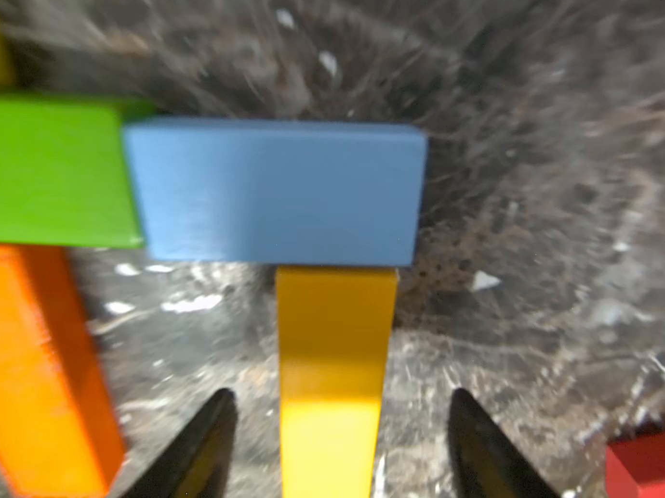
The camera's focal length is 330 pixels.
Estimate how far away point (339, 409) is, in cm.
9.4
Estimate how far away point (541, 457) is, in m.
0.126
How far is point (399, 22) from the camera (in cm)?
7.1
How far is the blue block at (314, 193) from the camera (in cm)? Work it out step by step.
Physical size ≈ 6.1 cm
Edge pixels: (133, 187), (420, 197)
Size in pixels = √((420 - 133)² + (197 - 187)²) = 287 px
Depth = focal length × physical size / size in pixels = 330 × 6.1 / 287 = 7.0 cm
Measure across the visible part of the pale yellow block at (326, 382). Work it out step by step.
Physical size ≈ 2.8 cm
Edge pixels: (280, 382), (382, 382)
Size in pixels = 382 - 280 = 102 px
